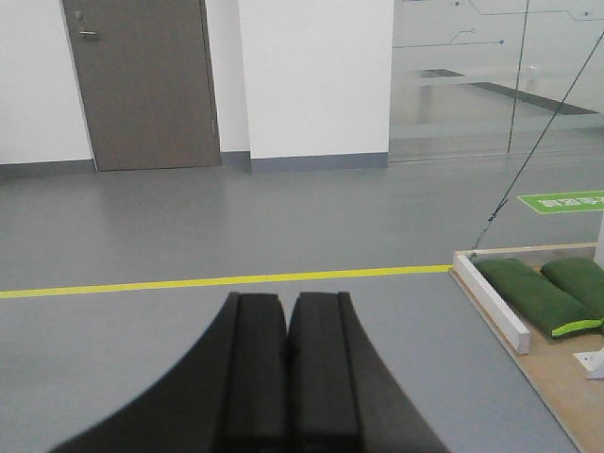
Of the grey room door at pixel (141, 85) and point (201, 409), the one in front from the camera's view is point (201, 409).
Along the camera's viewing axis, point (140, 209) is 8.7 feet out.
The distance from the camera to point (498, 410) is 4.0 feet.
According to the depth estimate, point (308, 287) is 5.9 feet from the camera.
